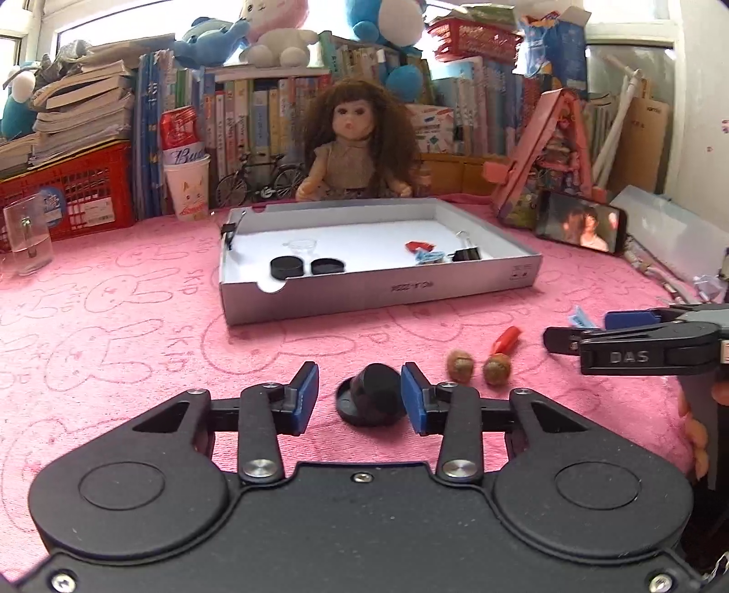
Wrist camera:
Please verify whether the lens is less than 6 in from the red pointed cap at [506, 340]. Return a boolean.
false

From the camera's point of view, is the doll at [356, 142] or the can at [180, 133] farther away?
doll

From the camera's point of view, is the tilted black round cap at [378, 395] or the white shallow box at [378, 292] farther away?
white shallow box

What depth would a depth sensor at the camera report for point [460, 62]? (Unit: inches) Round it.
24

